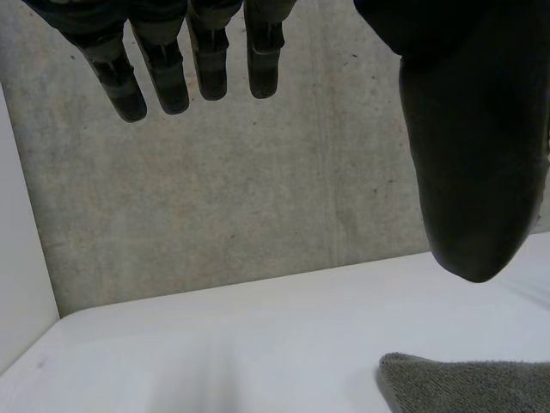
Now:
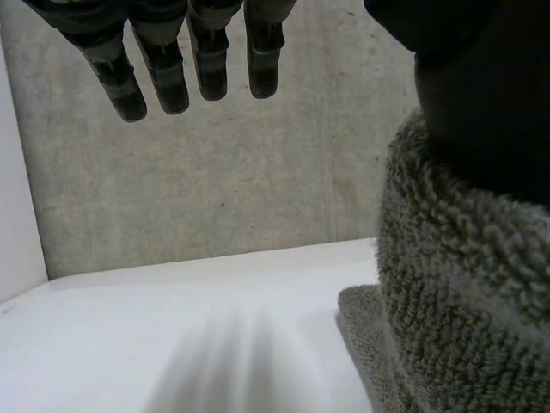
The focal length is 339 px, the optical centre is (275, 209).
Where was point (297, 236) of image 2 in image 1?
[303, 262]
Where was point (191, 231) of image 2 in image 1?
[202, 261]
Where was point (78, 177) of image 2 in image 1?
[86, 213]
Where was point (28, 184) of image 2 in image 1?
[34, 222]
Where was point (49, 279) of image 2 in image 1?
[60, 316]
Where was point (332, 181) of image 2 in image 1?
[335, 212]
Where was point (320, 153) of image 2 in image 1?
[324, 186]
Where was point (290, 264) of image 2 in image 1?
[302, 295]
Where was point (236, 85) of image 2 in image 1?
[244, 121]
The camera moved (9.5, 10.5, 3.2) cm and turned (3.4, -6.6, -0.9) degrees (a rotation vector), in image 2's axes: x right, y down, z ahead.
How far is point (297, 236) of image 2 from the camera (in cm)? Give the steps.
Same point in image 1: (303, 262)
Lens distortion: small
Without the rotation = (303, 262) rotated by (-3.4, 6.6, 0.9) degrees = (342, 285)
Parallax in y = 285 - 236 = 49 px
Pixels from centre = 285 - 209 = 76 px
Depth = (focal length × move down - pixels from centre × move ahead) / parallax = (339 × 10.5 - 76 × 3.2) / 49 = (3559.5 - 243.2) / 49 = 3316.3 / 49 = 67.7 cm
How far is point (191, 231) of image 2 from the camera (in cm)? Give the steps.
Same point in image 1: (202, 261)
Lens distortion: small
Without the rotation = (202, 261) rotated by (-3.4, 6.6, 0.9) degrees = (241, 280)
Parallax in x = 241 - 191 = 50 px
Pixels from centre = 241 - 275 = -34 px
Depth = (focal length × move right - pixels from centre × move ahead) / parallax = (339 × 9.5 - (-34) × 3.2) / 50 = (3220.5 - (-108.8)) / 50 = 3329.3 / 50 = 66.6 cm
